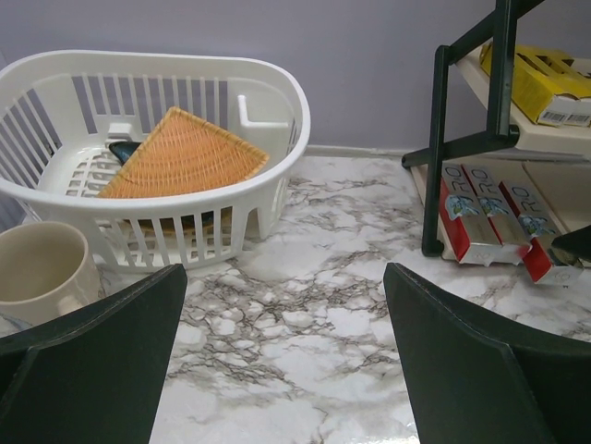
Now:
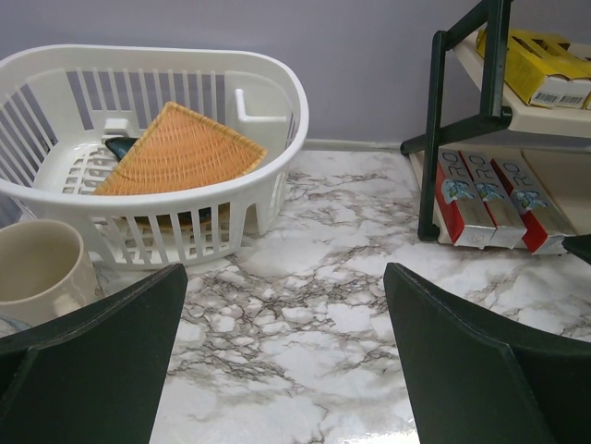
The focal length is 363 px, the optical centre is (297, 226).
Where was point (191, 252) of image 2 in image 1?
[193, 256]
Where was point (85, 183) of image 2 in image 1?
[88, 186]
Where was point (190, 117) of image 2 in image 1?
[193, 123]
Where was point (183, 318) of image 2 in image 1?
[184, 321]
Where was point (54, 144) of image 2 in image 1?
[58, 148]
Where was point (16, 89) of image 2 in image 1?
[22, 93]
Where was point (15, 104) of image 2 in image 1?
[21, 108]
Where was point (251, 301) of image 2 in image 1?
[252, 304]
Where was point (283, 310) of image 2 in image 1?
[284, 313]
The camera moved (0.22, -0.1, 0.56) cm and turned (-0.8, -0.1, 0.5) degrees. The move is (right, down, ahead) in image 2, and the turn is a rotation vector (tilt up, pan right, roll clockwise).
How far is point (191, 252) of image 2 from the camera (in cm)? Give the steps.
Match in image 1: (193, 256)
Lens distortion: small
Without the rotation = (193, 256) rotated by (0.8, 0.1, -0.5) degrees = (194, 252)
Disparity in x = 194 − 191 = 3 px, too small to triangulate
Estimated depth ≈ 46.0 cm
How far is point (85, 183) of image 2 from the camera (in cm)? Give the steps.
Match in image 1: (88, 186)
Lens distortion: small
Without the rotation = (88, 186) rotated by (0.8, 0.1, -0.5) degrees = (88, 183)
Disparity in x = 88 − 85 = 3 px, too small to triangulate
Estimated depth ≈ 55.7 cm
